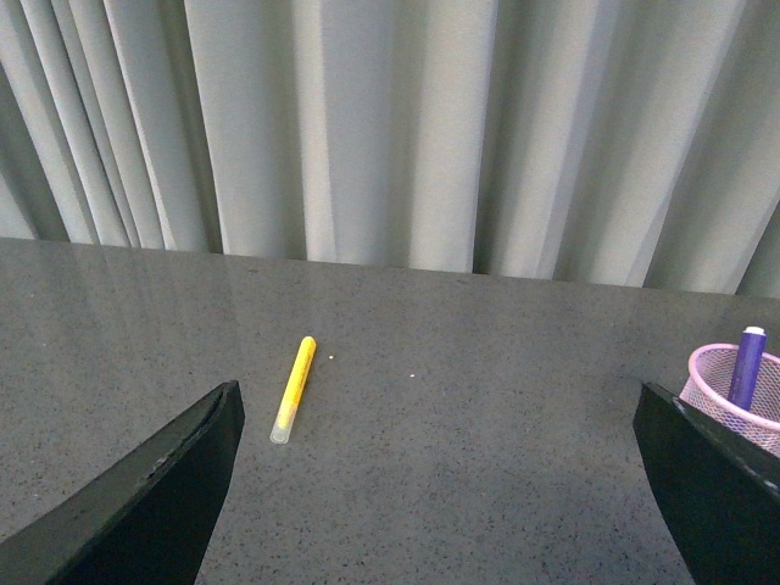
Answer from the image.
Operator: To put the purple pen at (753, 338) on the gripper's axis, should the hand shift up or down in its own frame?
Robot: It's down in the gripper's frame.
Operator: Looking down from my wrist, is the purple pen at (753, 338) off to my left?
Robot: no
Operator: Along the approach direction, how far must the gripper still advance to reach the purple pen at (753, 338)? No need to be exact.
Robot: About 23 cm along the axis.
